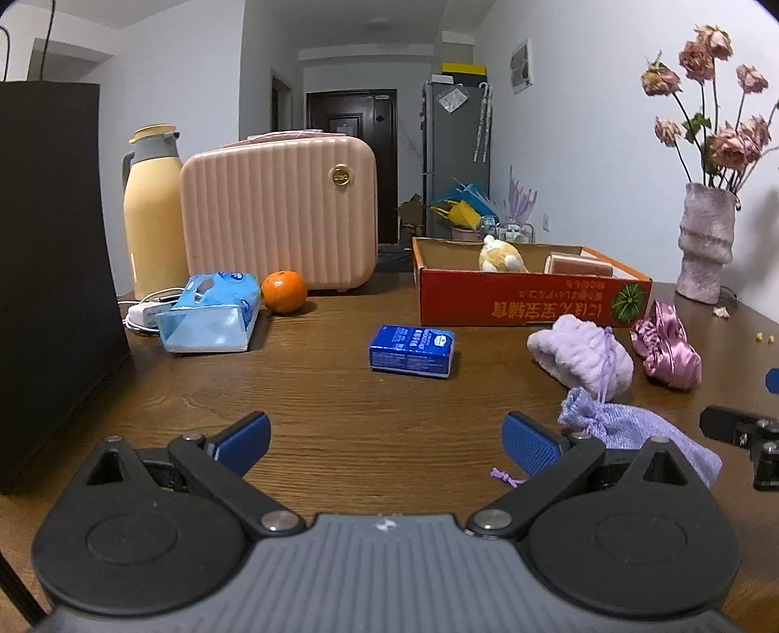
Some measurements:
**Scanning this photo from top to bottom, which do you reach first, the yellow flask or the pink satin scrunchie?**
The yellow flask.

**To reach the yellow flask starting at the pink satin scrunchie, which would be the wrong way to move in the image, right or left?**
Right.

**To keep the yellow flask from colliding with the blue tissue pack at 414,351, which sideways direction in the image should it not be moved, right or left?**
Right.

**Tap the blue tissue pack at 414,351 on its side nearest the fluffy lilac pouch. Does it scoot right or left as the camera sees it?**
Left.

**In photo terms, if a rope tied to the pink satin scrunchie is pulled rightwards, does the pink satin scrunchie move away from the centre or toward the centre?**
Away from the centre.

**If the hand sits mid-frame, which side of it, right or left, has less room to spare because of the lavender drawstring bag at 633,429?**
Right.

